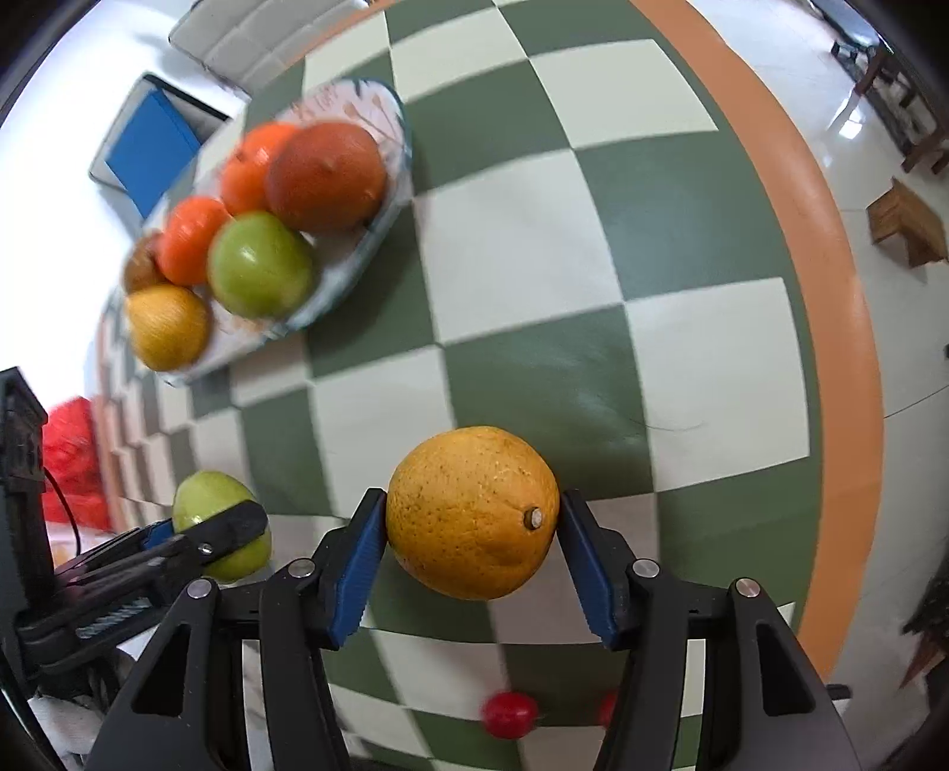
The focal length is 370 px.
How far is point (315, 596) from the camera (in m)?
0.061
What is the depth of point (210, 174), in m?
0.232
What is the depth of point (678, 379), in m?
0.126
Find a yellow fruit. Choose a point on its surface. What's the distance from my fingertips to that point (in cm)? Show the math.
Where the fingertips would meet: pixel (474, 503), depth ≈ 12.9 cm
Yellow fruit: pixel (473, 504), depth ≈ 8.1 cm
Forward = object depth - fingertip depth = 8.1 - 12.9 = -4.8 cm
Right of the fingertips ≈ -0.1 cm
Down from the fingertips ≈ -1.4 cm
Straight-line distance = sqrt(forward^2 + right^2 + down^2) = sqrt((-4.8)^2 + (-0.1)^2 + (-1.4)^2) = 5.0 cm
